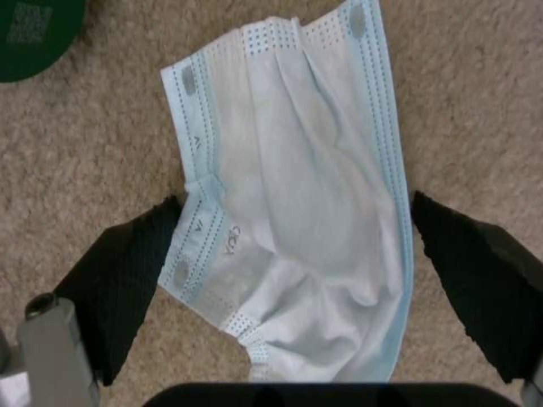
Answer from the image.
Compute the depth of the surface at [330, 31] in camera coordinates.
10.4 cm

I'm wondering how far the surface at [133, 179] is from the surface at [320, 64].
8.7 cm

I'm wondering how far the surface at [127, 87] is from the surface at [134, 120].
1.0 cm

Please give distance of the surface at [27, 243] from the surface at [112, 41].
7.7 cm

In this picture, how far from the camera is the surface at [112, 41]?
11.0 cm

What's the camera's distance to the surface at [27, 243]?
12.1 cm

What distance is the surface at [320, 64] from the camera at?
10.5 cm

